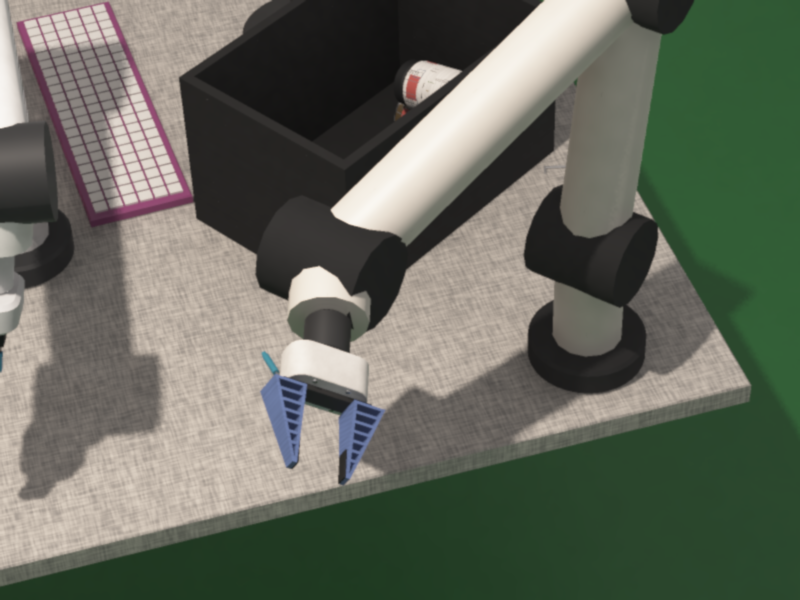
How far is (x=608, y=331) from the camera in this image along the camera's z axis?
238.3cm

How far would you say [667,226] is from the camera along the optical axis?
140.78 inches

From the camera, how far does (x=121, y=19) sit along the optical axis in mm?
2938

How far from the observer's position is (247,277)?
2560mm

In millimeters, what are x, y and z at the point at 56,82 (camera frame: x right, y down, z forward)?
(-451, -285, 2814)

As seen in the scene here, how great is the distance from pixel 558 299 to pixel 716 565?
0.83m

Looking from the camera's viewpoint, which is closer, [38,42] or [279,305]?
[279,305]

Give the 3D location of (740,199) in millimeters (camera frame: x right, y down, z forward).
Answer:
(575, -170, 3619)

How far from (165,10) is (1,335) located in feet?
2.86

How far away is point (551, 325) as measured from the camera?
243.8 centimetres

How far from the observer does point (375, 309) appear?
82.19 inches

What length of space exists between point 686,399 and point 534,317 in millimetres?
197

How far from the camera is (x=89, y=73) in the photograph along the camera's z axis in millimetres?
2825

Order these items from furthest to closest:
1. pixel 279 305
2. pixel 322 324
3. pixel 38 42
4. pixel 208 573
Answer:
pixel 208 573, pixel 38 42, pixel 279 305, pixel 322 324

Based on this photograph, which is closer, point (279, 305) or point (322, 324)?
point (322, 324)

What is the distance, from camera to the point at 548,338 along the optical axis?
2.42 metres

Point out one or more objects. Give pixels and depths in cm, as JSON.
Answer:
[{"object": "keyboard", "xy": [103, 115], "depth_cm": 276.1}]

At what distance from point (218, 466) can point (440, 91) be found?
1.637 feet
